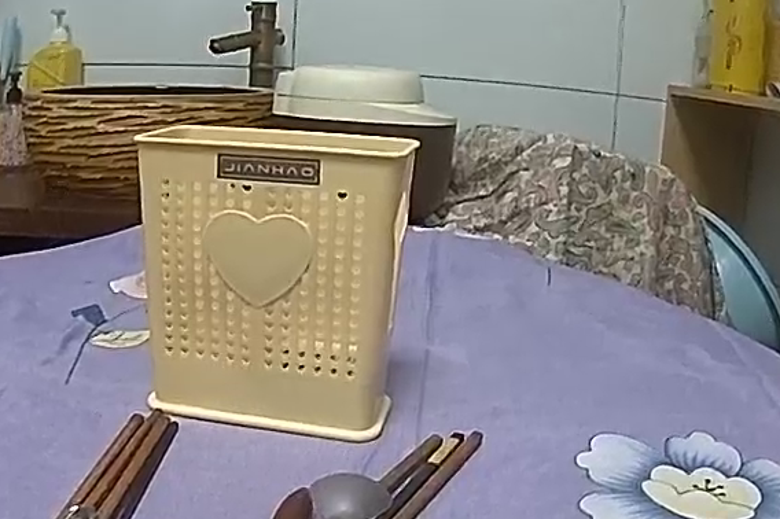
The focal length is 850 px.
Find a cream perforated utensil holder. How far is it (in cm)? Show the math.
Location: (268, 234)
Opposite edges: (145, 268), (394, 291)
Span in pixels = √((394 − 145)² + (291 − 268)²) = 250 px
Real span ≈ 13.3 cm
Distance from the camera = focal length × real span ÷ span in pixels = 850 × 13.3 ÷ 250 = 45.2 cm
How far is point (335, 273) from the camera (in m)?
0.423
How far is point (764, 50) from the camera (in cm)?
120.0
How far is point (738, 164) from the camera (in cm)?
144.6
